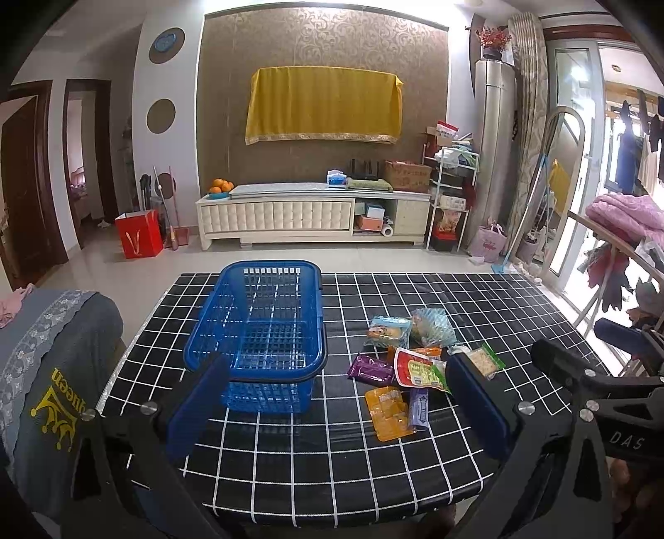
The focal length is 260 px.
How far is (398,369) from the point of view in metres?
0.386

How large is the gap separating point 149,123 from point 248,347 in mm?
2267

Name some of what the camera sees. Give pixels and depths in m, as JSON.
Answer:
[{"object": "tabletop", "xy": [332, 465], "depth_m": 0.271}]

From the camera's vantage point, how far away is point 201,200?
1635 millimetres

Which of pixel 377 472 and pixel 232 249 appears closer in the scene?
pixel 377 472

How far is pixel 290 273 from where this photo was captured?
489 millimetres

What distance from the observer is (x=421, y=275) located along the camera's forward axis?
71.5cm

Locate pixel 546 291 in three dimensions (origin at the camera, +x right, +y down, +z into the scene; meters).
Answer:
(1.632, 0.105, 1.476)

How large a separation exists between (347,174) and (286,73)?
3.198ft

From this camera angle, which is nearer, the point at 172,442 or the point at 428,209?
the point at 172,442

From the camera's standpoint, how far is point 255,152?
1.785 m

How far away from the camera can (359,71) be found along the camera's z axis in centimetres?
145.1

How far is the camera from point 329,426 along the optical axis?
32.5cm

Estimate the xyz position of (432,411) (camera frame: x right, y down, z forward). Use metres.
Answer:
(0.153, 0.213, 0.345)

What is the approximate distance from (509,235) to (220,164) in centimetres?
248.7

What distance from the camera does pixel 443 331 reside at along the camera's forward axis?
44.4 cm

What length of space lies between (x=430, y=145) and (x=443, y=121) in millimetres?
320

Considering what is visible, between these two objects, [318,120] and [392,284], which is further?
[318,120]
